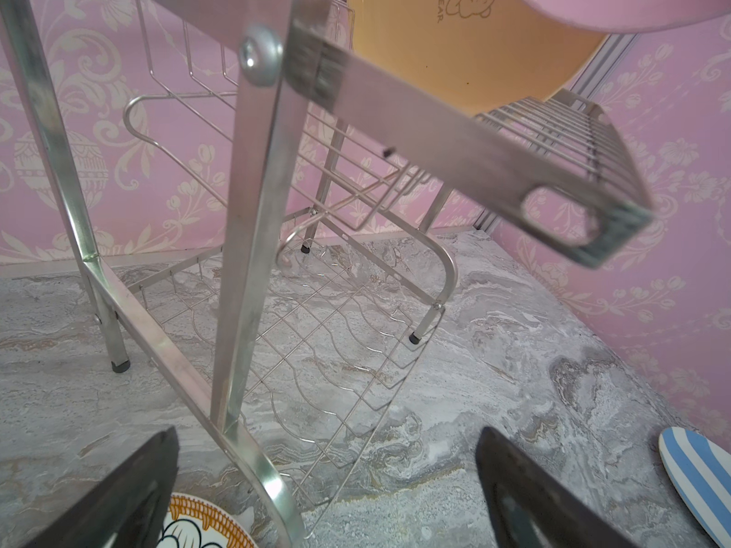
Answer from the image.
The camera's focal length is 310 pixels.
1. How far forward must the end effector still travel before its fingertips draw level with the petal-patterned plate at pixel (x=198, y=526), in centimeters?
about 6.9cm
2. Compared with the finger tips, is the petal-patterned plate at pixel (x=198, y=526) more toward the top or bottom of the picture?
bottom
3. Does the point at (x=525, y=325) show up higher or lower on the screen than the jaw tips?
higher
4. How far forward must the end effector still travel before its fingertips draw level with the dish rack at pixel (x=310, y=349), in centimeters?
about 25.9cm
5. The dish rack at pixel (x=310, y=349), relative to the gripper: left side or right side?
left
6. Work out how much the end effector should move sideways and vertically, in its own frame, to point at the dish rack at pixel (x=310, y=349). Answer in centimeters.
left by 1.8cm, down by 18.4cm
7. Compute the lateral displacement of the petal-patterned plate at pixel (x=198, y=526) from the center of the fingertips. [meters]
left by 0.098m
